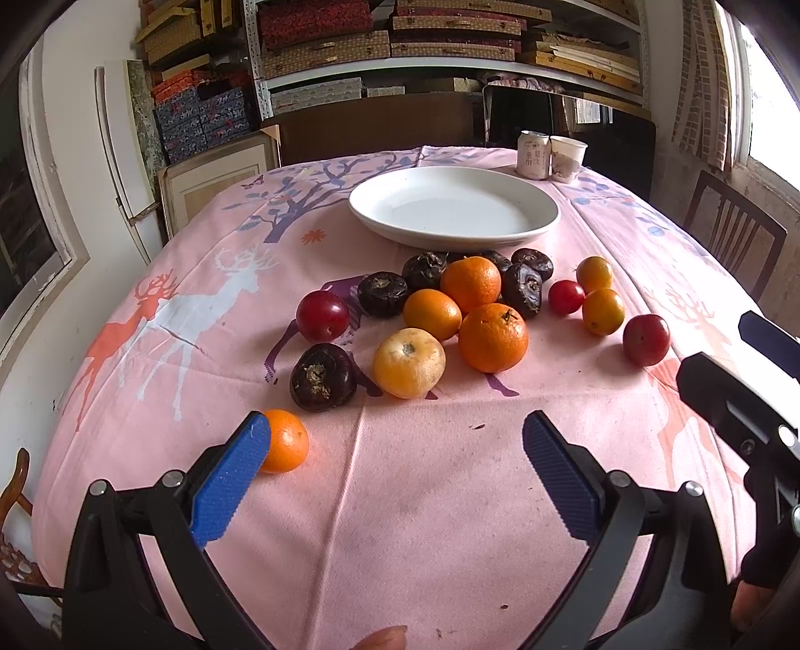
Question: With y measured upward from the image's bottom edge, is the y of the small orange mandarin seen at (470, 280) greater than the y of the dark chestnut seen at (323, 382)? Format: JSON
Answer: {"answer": "yes"}

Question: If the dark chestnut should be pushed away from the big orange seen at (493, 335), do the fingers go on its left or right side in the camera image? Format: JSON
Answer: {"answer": "right"}

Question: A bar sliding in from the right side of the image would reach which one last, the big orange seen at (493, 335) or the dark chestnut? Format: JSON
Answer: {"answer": "the dark chestnut"}

